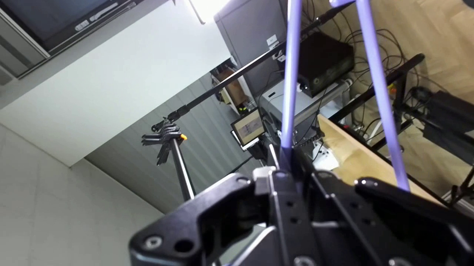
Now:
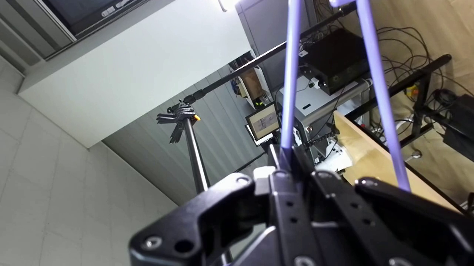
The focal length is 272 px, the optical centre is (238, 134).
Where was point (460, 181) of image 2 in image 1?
[441, 173]
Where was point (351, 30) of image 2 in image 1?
[328, 33]
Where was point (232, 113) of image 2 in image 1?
[216, 120]
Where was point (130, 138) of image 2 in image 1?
[114, 153]
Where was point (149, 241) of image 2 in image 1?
on the gripper
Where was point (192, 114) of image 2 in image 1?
[178, 134]
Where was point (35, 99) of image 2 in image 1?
[10, 119]
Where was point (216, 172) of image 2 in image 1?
[203, 179]
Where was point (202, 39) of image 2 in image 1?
[181, 49]
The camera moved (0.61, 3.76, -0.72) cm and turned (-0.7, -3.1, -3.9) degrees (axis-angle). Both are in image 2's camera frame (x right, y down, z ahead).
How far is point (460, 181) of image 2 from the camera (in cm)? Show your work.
Same point in image 1: (441, 173)
Lens distortion: small
Corrected for the turn = (441, 173) rotated by (0.7, 3.1, 3.9) degrees = (461, 186)
Disparity in y = 186 - 181 = 5 px, too small to triangulate
Estimated depth: about 233.8 cm
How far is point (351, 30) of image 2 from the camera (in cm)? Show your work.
Same point in image 1: (328, 33)
Lens distortion: small
Corrected for the turn = (328, 33) rotated by (0.7, 3.1, 3.9) degrees = (352, 34)
Disparity in y = 34 - 30 = 4 px, too small to triangulate
Estimated depth: about 261.2 cm
